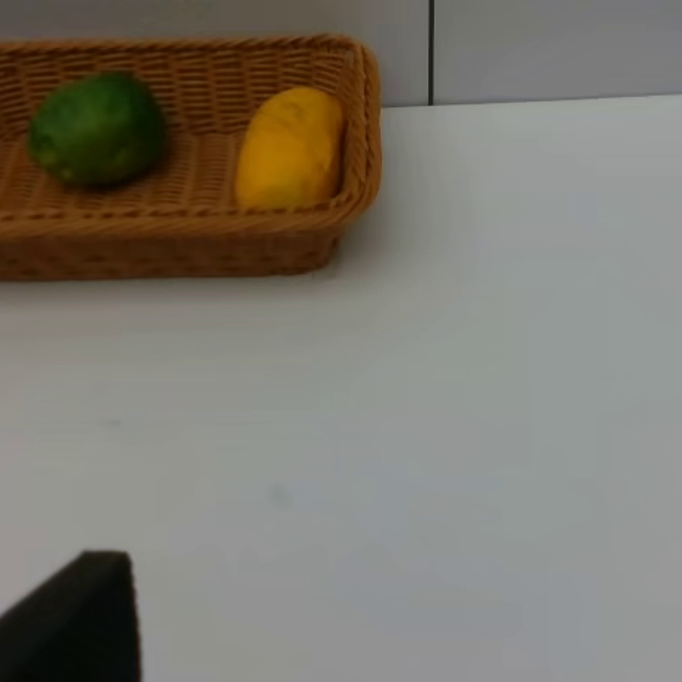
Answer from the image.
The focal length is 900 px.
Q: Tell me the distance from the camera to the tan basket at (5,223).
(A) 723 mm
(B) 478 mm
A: (B)
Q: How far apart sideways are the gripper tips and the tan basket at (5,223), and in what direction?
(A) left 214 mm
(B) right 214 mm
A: (A)
